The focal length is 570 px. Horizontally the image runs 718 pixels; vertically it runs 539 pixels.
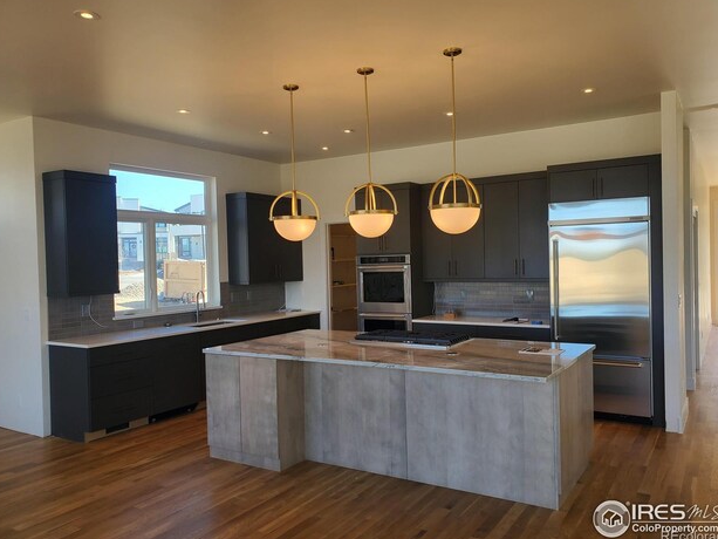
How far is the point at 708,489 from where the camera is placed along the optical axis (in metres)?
3.69

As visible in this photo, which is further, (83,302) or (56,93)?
(83,302)

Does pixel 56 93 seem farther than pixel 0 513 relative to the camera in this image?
Yes

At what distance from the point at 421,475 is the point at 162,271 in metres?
3.85

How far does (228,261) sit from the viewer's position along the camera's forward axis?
7.07m

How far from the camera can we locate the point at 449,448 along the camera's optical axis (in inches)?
148

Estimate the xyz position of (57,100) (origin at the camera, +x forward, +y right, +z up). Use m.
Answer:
(4.58, -2.41, 1.36)

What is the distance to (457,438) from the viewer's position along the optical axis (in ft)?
12.2

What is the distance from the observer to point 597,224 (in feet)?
17.1

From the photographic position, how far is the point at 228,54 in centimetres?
366

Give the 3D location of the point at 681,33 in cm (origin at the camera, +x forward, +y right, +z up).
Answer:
(345, 196, 143)

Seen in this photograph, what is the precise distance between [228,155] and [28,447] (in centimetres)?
383

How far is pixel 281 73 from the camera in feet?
13.2

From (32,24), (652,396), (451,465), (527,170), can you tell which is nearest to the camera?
(32,24)

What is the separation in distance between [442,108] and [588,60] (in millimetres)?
1446

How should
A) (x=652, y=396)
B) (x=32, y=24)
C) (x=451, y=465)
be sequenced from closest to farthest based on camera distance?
1. (x=32, y=24)
2. (x=451, y=465)
3. (x=652, y=396)

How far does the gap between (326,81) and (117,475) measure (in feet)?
10.9

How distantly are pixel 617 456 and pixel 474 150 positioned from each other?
352cm

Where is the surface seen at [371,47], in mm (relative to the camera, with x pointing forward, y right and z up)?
(3588, 81, 1398)

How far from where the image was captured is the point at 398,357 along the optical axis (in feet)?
12.4

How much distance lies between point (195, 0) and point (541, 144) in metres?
4.20

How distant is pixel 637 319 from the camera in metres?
5.08

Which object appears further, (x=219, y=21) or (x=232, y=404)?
(x=232, y=404)
